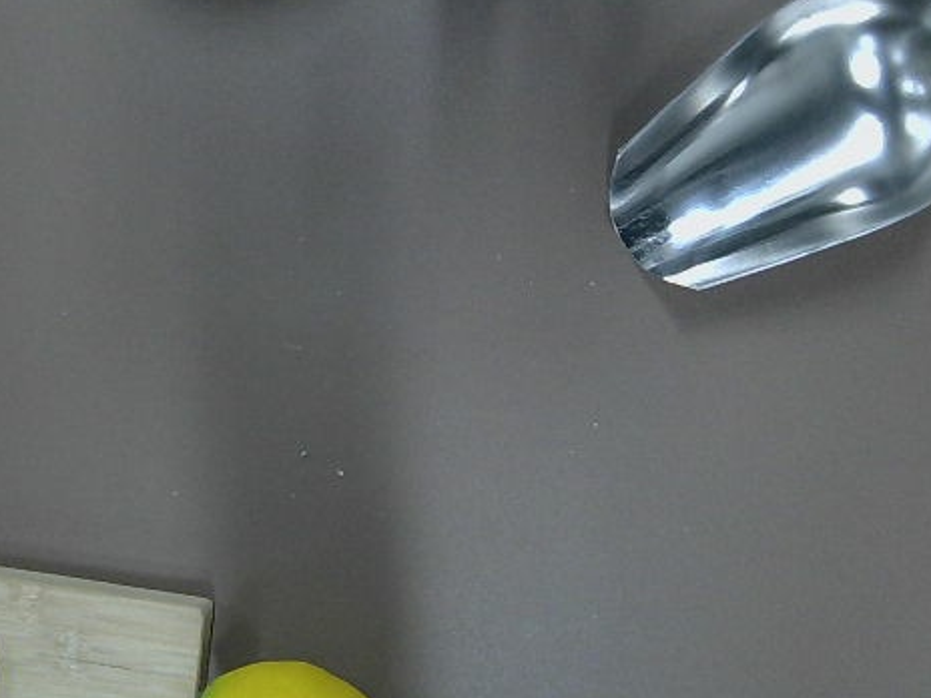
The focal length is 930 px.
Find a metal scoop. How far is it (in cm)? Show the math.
Location: (845, 115)
Endpoints: (770, 18), (875, 227)
Size in the image = √((875 - 770)² + (227 - 18)²) = 234 px
Physical size ≈ 9.6 cm
Depth = focal length · physical size / size in the image = 930 · 9.6 / 234 = 38.2 cm
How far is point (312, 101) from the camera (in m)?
0.431
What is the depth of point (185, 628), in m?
0.427
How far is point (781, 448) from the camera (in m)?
0.411
